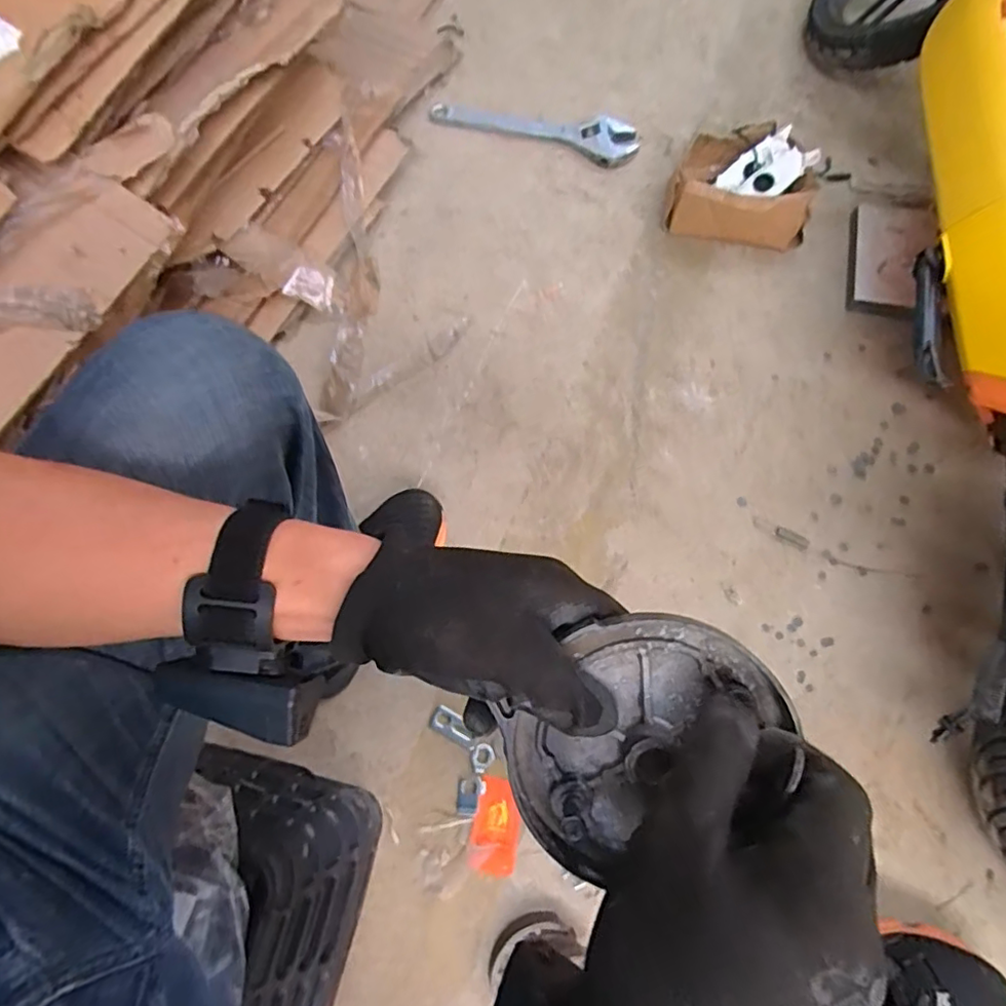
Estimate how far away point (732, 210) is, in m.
0.88
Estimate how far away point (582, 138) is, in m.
0.98
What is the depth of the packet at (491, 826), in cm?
65.7
